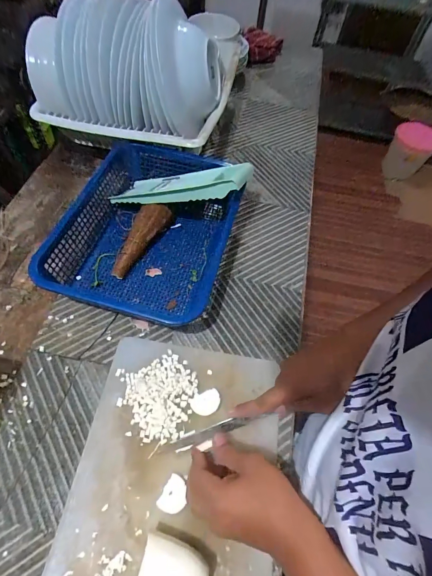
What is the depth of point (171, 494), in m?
0.38
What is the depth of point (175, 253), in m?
0.51
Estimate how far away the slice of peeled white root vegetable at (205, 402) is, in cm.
43.8
